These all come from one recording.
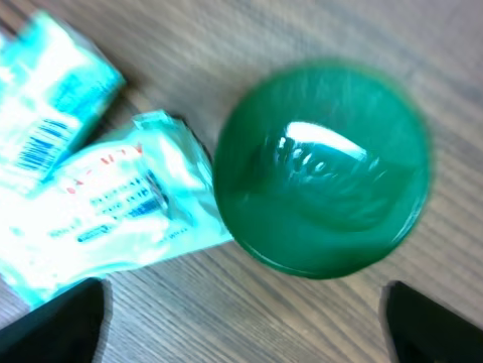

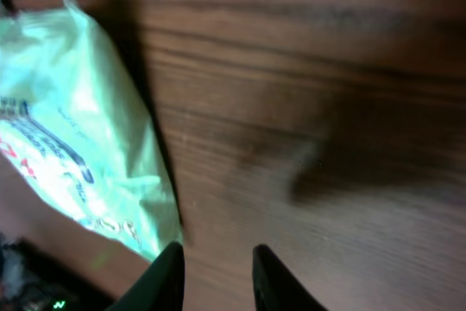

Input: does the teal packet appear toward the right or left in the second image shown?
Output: left
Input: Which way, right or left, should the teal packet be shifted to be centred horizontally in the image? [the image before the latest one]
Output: right
